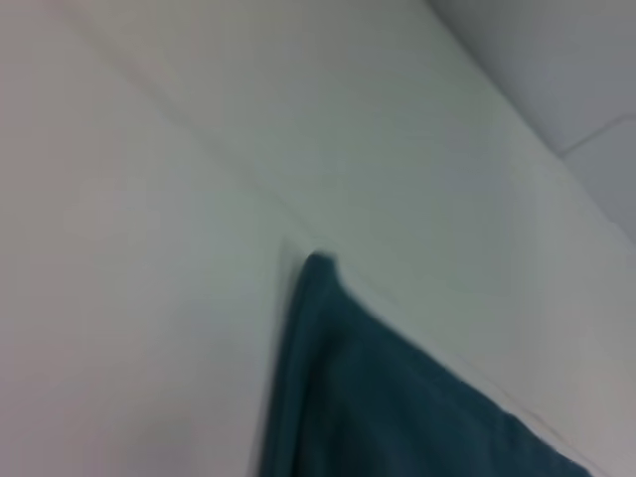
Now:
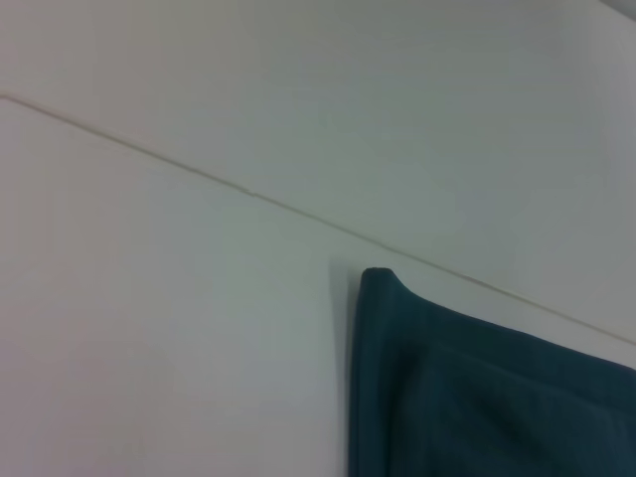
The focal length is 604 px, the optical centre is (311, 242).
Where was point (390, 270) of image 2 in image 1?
[332, 261]
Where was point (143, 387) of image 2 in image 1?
[113, 284]
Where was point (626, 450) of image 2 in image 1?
[483, 463]
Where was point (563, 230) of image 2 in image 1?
[462, 279]
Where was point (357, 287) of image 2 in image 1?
[300, 266]
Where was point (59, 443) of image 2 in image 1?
[33, 306]
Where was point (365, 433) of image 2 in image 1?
[290, 383]
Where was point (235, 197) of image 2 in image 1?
[213, 156]
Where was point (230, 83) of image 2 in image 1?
[223, 61]
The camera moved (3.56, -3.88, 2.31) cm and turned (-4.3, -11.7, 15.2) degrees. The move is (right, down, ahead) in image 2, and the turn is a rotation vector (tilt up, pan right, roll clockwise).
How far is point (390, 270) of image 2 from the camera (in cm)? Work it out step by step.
In image 1: (332, 261)
Lens distortion: small
With the camera's turn undone = (332, 261) rotated by (4.3, 11.7, -15.2) degrees = (455, 193)
Disparity in y = 193 - 270 = -77 px
Pixels from centre = 193 - 242 = -49 px
Depth = (focal length * move down - pixels from centre * move ahead) / disparity = (604 * (-3.88) - (-49) * 2.31) / (-77) = (-2343.52 - (-113.19)) / (-77) = -2230.33 / (-77) = 29.0 cm
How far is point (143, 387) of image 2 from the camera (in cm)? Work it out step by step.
In image 1: (113, 284)
Lens distortion: small
With the camera's turn undone = (113, 284) rotated by (4.3, 11.7, -15.2) degrees = (253, 270)
Disparity in y = 270 - 387 = -117 px
Pixels from centre = 270 - 242 = 28 px
Depth = (focal length * move down - pixels from centre * move ahead) / disparity = (604 * (-3.88) - 28 * 2.31) / (-117) = (-2343.52 - 64.68) / (-117) = -2408.2 / (-117) = 20.6 cm
